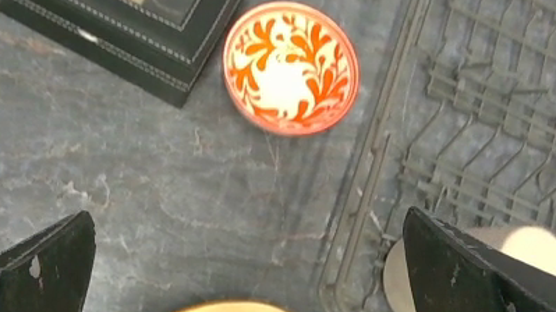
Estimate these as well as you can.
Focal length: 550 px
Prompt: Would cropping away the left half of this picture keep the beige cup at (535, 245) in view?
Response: Yes

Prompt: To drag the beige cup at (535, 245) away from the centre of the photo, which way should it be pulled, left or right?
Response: Right

